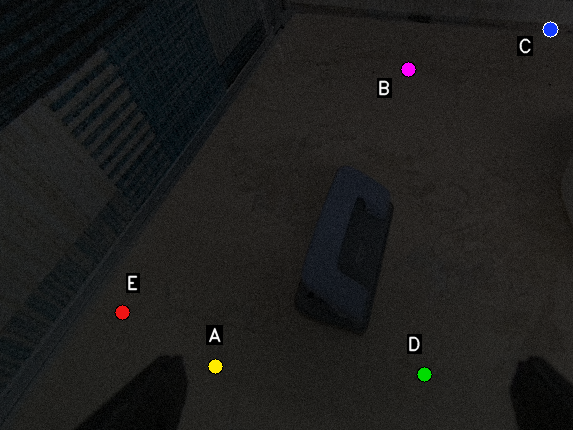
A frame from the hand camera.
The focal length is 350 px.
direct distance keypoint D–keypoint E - 8.9 in.
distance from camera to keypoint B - 15.4 in.
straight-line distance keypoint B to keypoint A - 13.7 in.
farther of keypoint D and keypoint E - Keypoint E.
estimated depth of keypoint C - 15.0 in.
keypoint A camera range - 10.3 in.
